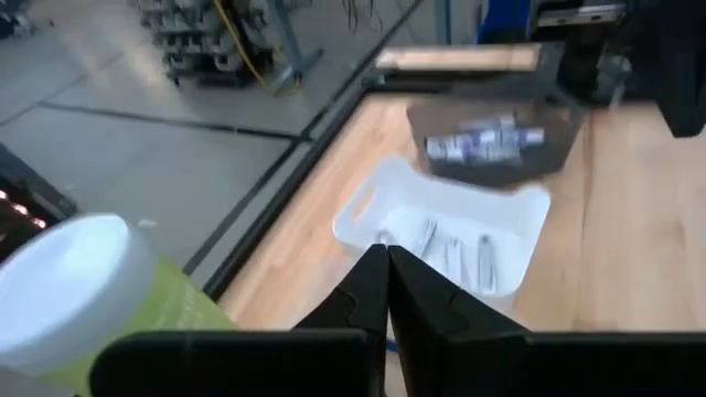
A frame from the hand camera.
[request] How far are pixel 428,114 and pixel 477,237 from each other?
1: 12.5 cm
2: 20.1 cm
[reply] 2: 20.1 cm
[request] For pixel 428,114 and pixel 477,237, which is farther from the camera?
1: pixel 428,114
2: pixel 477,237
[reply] 1: pixel 428,114
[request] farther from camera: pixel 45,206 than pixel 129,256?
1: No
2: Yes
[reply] 2: Yes
